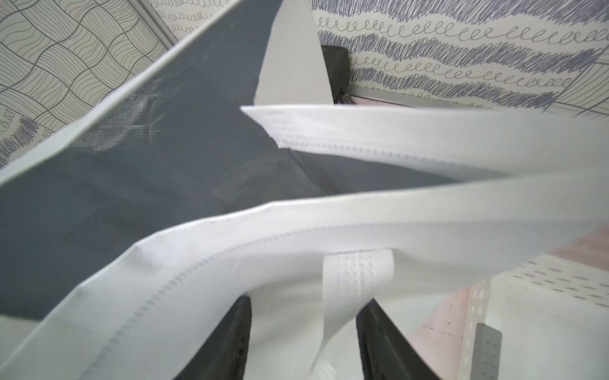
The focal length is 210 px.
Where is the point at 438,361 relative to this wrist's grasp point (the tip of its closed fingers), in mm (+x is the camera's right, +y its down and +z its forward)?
(141, 120, 125)

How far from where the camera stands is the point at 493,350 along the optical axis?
0.154 metres

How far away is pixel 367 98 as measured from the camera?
39.6 cm

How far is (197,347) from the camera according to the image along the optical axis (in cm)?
9.2

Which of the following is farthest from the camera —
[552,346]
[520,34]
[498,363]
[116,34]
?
[116,34]

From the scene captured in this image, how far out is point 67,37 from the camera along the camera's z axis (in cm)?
43.9

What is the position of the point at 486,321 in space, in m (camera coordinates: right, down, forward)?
(0.140, 0.097, 0.161)

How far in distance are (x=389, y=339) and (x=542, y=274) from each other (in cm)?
26.1

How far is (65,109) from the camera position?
18.42 inches

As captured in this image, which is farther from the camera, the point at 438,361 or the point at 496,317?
the point at 438,361

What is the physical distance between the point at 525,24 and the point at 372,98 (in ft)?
0.647

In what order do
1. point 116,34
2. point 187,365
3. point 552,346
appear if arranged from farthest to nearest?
1. point 116,34
2. point 552,346
3. point 187,365

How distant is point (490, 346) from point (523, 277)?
118mm

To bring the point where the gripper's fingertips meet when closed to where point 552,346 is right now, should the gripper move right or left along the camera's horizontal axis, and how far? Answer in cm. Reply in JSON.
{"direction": "right", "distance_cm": 23.9}

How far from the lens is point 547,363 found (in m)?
0.200

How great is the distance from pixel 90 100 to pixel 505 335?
822mm

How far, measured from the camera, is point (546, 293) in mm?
215

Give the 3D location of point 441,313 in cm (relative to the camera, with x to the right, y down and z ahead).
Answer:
(15.4, 13.2, 23.5)

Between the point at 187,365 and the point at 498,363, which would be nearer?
the point at 187,365

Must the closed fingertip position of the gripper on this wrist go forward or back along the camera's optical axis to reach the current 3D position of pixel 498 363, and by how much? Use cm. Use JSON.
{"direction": "forward", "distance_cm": 5.6}

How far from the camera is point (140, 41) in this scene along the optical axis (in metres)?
0.543

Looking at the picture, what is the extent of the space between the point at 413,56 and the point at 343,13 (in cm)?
12.1

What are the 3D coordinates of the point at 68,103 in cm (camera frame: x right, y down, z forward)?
(-51.4, -16.9, 46.9)

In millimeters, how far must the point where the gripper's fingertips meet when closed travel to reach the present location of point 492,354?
162

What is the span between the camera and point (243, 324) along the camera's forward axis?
3.37 inches

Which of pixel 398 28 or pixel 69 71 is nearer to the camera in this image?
pixel 398 28

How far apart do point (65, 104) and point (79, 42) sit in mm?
129
